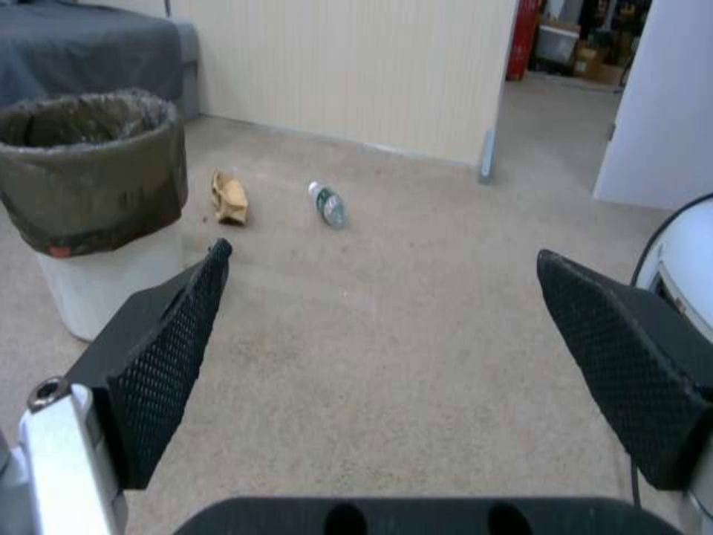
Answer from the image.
[INFO] depth diff the crumpled tan wrapper located at (229, 198) - the point at (350, 402): 38 cm
[INFO] depth reading for the point at (458, 186): 124 cm
[INFO] the point at (460, 218) z-depth: 105 cm
[INFO] range to the point at (584, 284): 10 cm
[INFO] the point at (135, 226) camera distance: 55 cm
[INFO] viewer distance to the point at (540, 155): 159 cm
